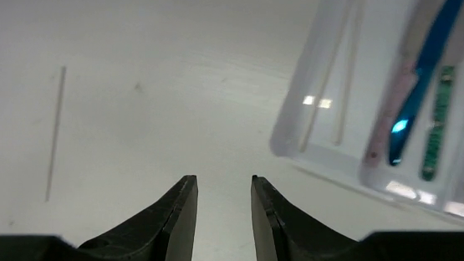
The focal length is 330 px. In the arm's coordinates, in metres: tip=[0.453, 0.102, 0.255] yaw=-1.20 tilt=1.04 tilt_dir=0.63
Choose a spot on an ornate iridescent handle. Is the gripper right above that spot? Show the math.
Ornate iridescent handle: at (435, 142)
Where the gripper would land: (315, 181)
Gap right in the picture ≈ 0.120 m
Gap up in the picture ≈ 0.037 m
Picture right, in the arm's axes = (cos(yaw), sin(yaw)) = (cos(-1.20), sin(-1.20)) = (0.362, -0.932)
Picture up, in the arm's axes = (-sin(yaw), cos(yaw)) = (0.932, 0.362)
Move = gap right × picture right + gap up × picture up = 0.120 × (0.362, -0.932) + 0.037 × (0.932, 0.362) = (0.078, -0.098) m
New position = tip + move = (0.453, 0.102) + (0.078, -0.098) = (0.531, 0.004) m
Distance to move = √(0.078² + (-0.098)²) = 0.125 m
Lined up (within 0.02 m)? 0.125 ≥ 0.02, so no
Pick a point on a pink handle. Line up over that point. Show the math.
Pink handle: at (405, 81)
Where the gripper would land: (315, 181)
Gap right in the picture ≈ 0.098 m
Gap up in the picture ≈ 0.103 m
Picture right, in the arm's axes = (cos(yaw), sin(yaw)) = (cos(-1.20), sin(-1.20)) = (0.362, -0.932)
Picture up, in the arm's axes = (-sin(yaw), cos(yaw)) = (0.932, 0.362)
Move = gap right × picture right + gap up × picture up = 0.098 × (0.362, -0.932) + 0.103 × (0.932, 0.362) = (0.131, -0.054) m
New position = tip + move = (0.453, 0.102) + (0.131, -0.054) = (0.584, 0.048) m
Distance to move = √(0.131² + (-0.054)²) = 0.142 m
Lined up before moving (within 0.02 m)? 0.142 ≥ 0.02, so no
